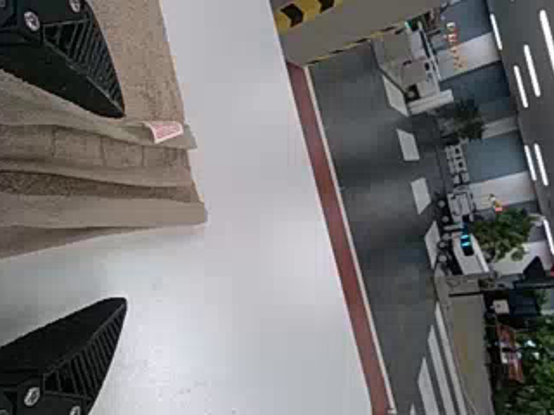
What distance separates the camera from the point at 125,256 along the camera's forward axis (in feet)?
0.807

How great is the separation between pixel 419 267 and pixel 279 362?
17.587 ft

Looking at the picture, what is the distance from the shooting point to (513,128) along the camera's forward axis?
38.035 feet

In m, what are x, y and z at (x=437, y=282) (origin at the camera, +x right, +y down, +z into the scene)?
(2.613, 1.231, 6.153)

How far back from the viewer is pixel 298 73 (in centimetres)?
291.7

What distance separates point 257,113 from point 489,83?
13.589m

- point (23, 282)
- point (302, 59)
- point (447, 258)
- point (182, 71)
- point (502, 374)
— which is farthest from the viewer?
point (502, 374)

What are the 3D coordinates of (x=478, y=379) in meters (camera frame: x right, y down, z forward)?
(3.940, 3.369, 7.345)

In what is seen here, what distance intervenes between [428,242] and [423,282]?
1.317 meters

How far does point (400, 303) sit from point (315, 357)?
394.5 cm

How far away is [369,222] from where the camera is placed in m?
3.749

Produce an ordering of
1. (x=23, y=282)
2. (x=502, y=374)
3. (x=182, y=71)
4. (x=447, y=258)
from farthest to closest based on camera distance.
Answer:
(x=502, y=374) → (x=447, y=258) → (x=182, y=71) → (x=23, y=282)

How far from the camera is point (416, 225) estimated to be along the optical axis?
5.853 m

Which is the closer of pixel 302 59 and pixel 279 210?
pixel 279 210

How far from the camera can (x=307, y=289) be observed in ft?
1.410

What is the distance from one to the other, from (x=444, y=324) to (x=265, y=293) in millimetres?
6257

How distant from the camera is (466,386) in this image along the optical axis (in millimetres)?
6105

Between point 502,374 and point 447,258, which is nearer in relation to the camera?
point 447,258

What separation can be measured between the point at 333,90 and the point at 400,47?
3598 mm

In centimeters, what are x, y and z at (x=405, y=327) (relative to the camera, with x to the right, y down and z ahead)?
(136.8, 127.8, 399.9)

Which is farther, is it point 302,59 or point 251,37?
point 302,59

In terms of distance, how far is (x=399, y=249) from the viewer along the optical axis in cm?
450.8

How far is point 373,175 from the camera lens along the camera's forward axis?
428.6 centimetres
